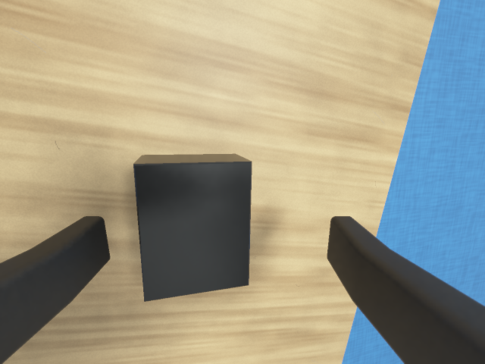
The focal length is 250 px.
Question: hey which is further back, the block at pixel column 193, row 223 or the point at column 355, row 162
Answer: the point at column 355, row 162

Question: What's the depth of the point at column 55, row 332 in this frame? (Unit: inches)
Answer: approximately 5.5 in

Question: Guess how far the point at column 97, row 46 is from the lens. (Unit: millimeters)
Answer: approximately 116 mm

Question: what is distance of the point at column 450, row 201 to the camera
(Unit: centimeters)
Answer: approximately 20.1 cm

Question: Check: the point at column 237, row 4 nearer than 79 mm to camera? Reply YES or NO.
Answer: NO

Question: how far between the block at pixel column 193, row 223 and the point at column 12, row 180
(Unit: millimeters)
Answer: approximately 90 mm

